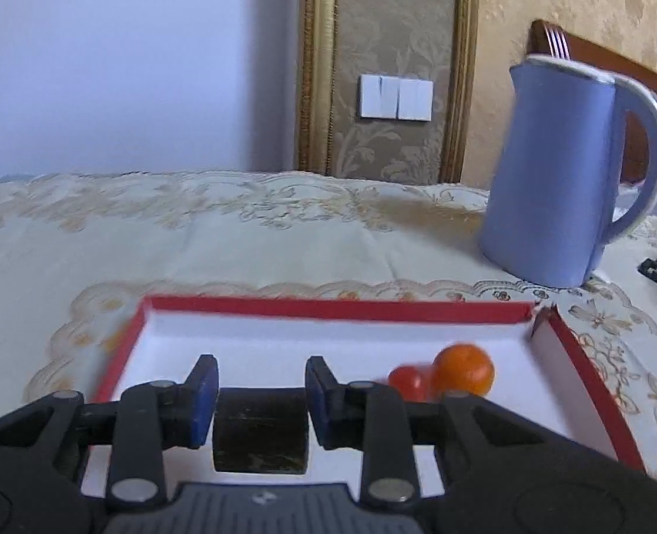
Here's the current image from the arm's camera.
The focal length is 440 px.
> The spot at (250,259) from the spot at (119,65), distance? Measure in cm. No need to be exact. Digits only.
62
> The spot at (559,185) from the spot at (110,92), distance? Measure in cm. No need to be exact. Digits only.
82
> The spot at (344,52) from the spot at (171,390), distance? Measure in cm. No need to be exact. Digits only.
84
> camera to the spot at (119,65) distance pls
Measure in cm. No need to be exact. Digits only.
75
